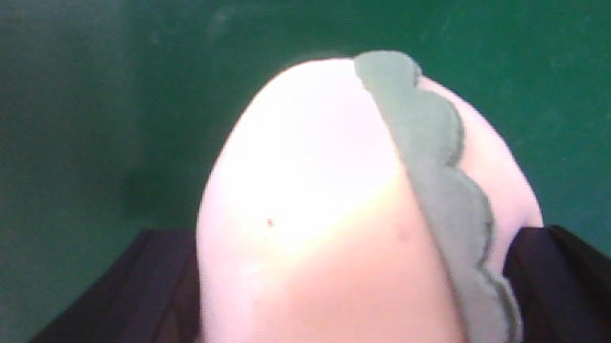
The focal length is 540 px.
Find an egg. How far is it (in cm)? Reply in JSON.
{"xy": [333, 298], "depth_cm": 8.6}
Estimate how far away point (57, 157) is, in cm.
16.5
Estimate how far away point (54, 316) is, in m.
0.17
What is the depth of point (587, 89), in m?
0.19
